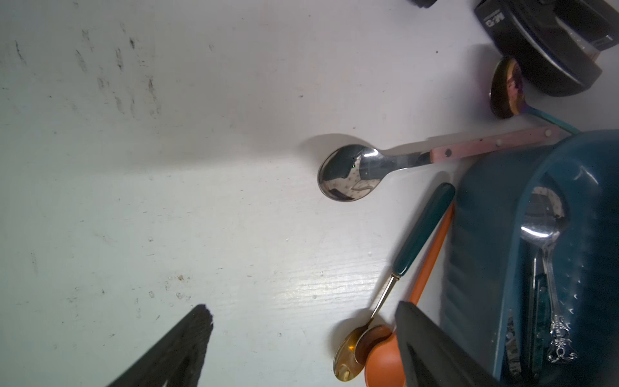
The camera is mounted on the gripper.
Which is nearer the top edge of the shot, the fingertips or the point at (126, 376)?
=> the fingertips
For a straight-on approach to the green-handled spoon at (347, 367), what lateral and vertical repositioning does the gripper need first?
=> right by 36 mm and down by 135 mm
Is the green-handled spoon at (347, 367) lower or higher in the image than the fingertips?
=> lower
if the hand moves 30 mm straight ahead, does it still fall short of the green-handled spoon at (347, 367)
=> yes
